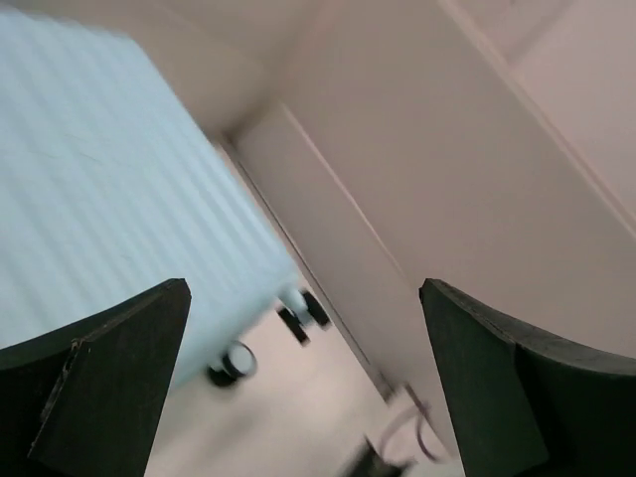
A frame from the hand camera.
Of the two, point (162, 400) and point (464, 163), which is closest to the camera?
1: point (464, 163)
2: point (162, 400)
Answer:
2
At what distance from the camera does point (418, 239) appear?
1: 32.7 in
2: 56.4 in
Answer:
1
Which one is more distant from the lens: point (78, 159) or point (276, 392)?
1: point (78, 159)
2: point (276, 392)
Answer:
2
